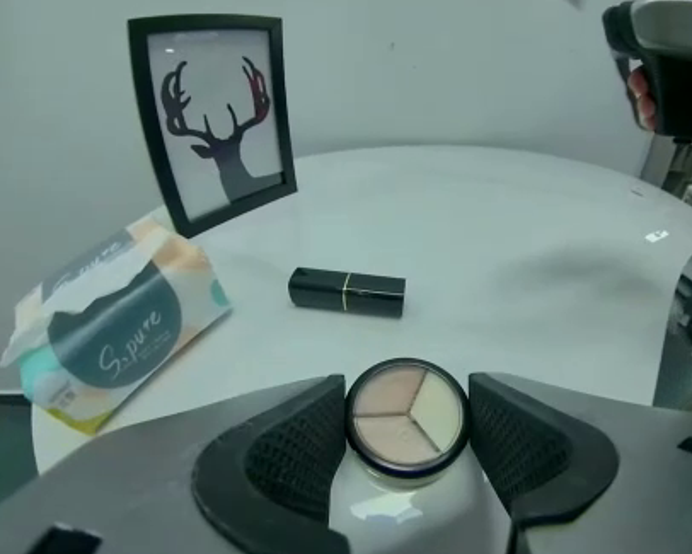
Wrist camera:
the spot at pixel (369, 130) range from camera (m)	0.51
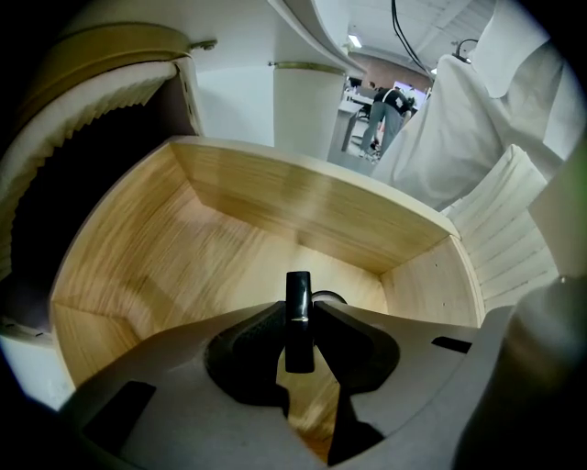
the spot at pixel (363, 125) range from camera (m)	2.31
